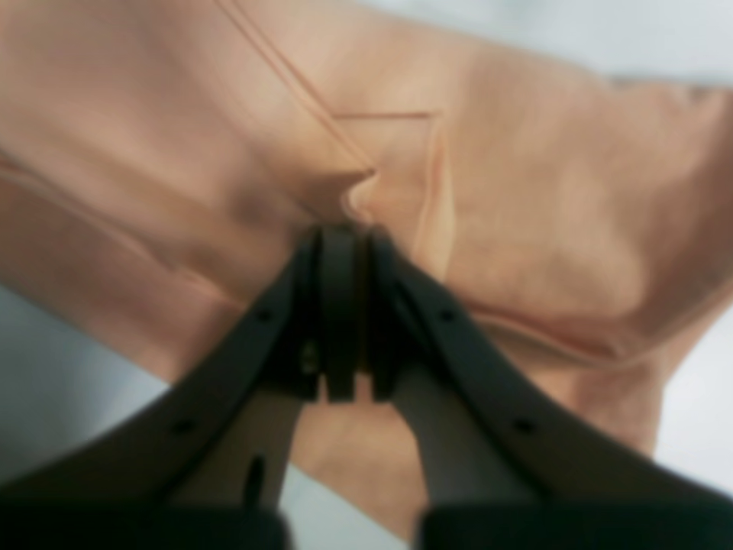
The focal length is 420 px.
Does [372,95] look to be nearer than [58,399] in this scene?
Yes

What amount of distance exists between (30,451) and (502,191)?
0.793ft

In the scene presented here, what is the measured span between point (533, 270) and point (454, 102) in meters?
0.060

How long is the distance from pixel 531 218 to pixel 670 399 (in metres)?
0.094

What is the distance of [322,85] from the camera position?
137mm

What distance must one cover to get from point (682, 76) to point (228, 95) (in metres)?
0.152

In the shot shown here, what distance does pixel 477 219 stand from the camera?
13.8cm

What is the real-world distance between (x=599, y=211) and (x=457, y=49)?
0.226 ft

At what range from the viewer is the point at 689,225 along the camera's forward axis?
0.133 meters

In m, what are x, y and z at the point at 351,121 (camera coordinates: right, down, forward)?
(-0.005, -0.050, 0.137)

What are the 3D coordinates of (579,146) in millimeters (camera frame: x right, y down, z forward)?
(66, -40, 132)

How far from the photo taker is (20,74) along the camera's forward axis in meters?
0.149

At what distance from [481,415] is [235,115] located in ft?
0.415

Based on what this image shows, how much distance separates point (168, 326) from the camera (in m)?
0.160

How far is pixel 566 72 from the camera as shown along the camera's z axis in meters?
0.134

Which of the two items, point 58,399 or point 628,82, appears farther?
point 58,399

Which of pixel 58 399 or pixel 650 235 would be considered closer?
pixel 650 235

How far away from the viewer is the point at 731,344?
154mm

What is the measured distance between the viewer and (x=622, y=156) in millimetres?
131

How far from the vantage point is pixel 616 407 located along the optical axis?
0.470 feet

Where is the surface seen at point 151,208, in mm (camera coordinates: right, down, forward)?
(-78, -24, 150)
